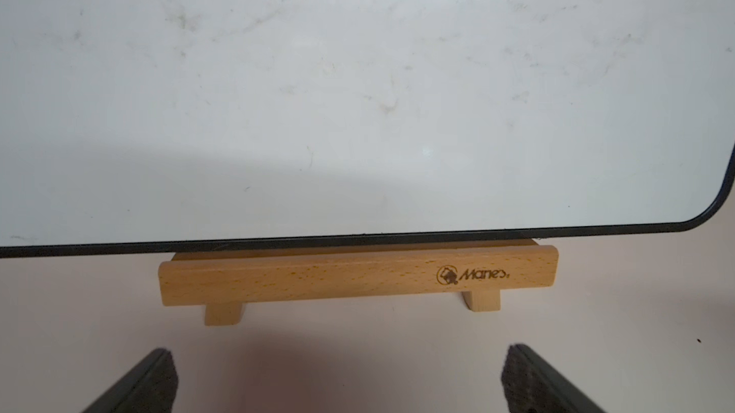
(1) how far is the wooden stand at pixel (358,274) away from the gripper tips
Round it. Reply in plain English.
Solution: From the end effector fingertips to the wooden stand it is 0.07 m.
(2) To point my fingers straight at the whiteboard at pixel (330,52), up or down in my image? Reply in plain English.
Solution: For pointing at the whiteboard, the required shift in the wrist image is up.
(3) How much farther forward along the gripper's axis is the whiteboard than the fingertips? Round it. Reply in plain English.
Solution: The remaining forward travel before the fingers are even with the whiteboard is 0.10 m.
